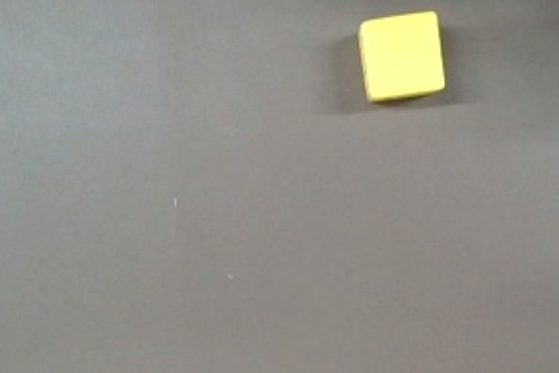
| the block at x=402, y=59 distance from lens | 483 mm. |
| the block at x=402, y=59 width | 50 mm. |
